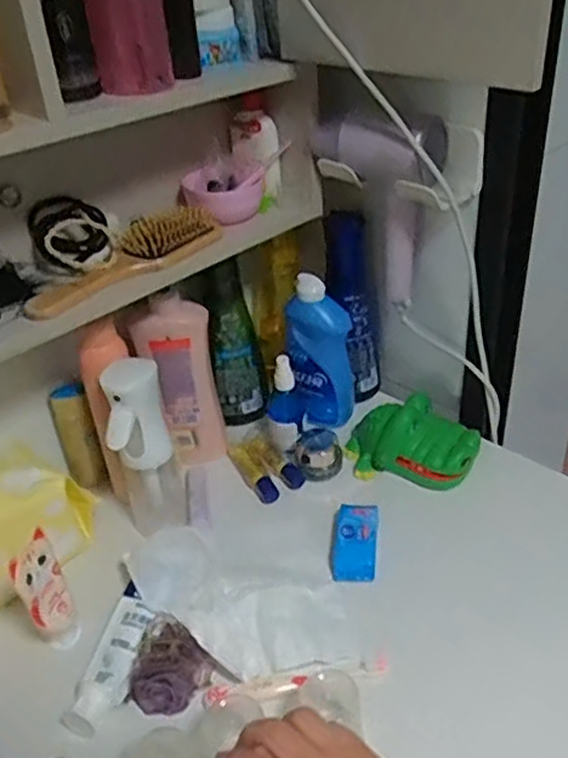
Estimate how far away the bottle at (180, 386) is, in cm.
77.6
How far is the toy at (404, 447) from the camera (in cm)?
80.0
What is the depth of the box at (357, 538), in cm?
71.2
